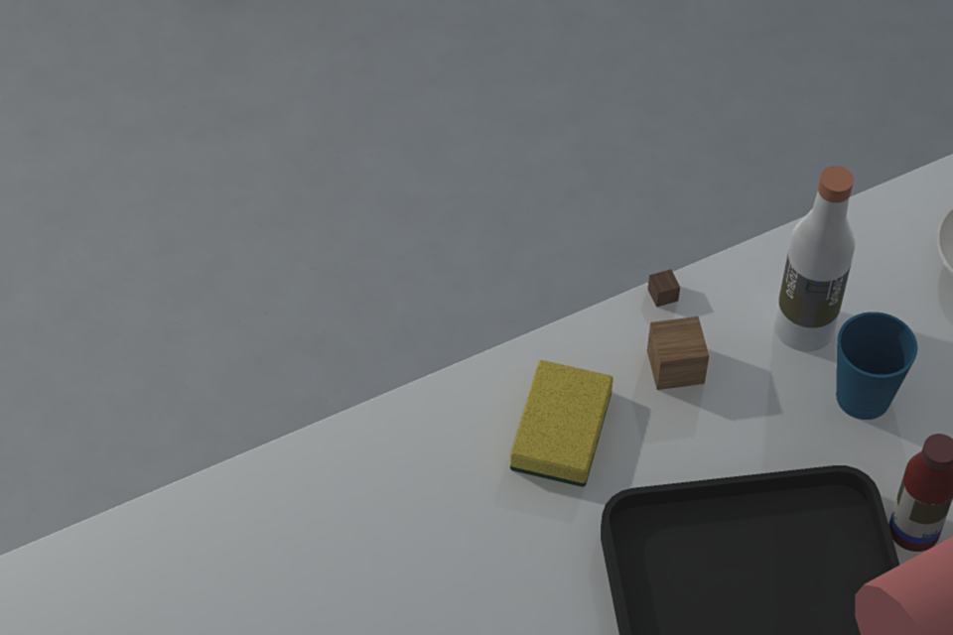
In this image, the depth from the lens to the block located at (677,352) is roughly two hundred twenty-three centimetres.
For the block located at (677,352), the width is six centimetres.
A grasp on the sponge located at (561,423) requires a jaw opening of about seven centimetres.
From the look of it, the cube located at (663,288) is two hundred thirty-one centimetres from the camera.
